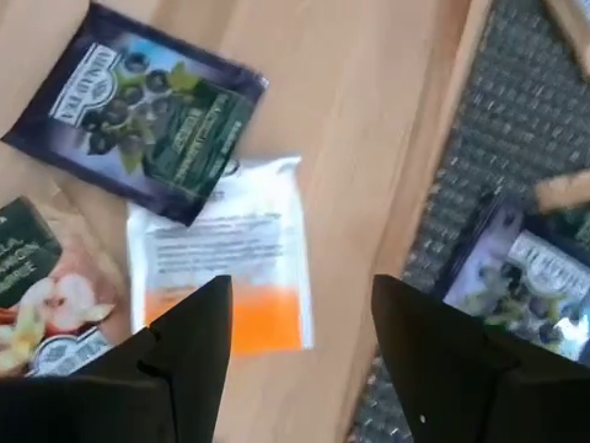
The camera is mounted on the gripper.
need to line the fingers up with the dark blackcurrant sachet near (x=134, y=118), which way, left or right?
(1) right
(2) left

(2) left

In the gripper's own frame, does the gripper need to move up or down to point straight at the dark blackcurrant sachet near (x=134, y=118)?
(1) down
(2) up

(2) up

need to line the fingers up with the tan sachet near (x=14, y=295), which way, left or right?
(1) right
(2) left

(2) left

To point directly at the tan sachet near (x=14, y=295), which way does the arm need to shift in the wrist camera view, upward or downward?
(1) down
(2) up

(1) down

